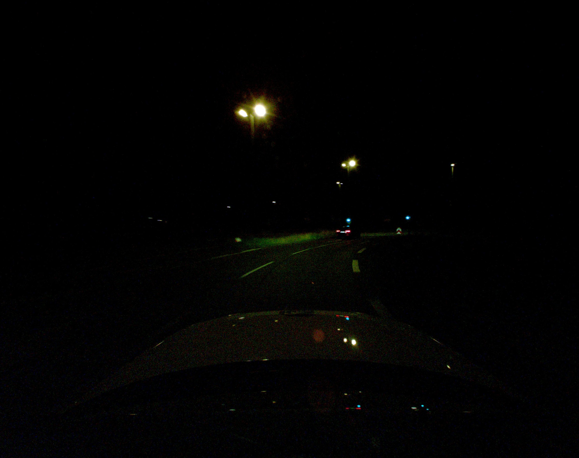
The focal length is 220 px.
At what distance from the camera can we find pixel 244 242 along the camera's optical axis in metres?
16.1

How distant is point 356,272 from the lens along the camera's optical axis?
290 inches

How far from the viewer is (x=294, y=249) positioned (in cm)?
1502

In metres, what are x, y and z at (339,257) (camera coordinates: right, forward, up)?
(2.33, 10.90, -1.50)

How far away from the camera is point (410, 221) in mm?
52815

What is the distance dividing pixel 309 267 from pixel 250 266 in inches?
88.8

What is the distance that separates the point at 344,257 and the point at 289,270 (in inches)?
177

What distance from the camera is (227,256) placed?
1107 centimetres

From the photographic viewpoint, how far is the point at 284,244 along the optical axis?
1849 cm

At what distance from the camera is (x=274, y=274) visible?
23.1 feet

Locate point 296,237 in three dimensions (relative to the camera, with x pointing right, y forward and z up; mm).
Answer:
(286, 21313, -971)

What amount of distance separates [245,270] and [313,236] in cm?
1710

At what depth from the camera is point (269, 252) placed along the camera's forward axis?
13031mm

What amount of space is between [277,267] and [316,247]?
8530mm

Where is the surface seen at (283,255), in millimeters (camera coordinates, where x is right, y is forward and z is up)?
(-530, 11695, -1490)

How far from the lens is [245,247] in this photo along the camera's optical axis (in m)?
16.0
